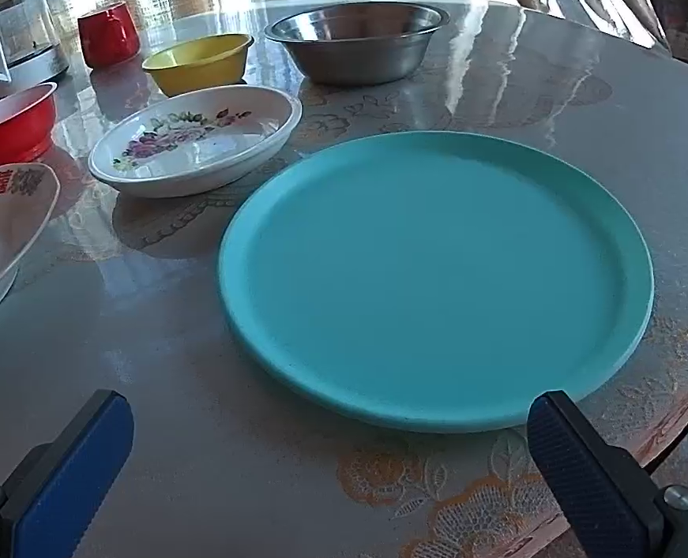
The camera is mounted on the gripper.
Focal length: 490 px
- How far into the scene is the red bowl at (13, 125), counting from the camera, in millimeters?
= 331
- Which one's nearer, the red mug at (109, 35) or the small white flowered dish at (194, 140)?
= small white flowered dish
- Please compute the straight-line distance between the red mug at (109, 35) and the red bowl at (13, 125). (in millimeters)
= 313
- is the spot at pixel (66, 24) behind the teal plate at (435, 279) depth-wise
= yep
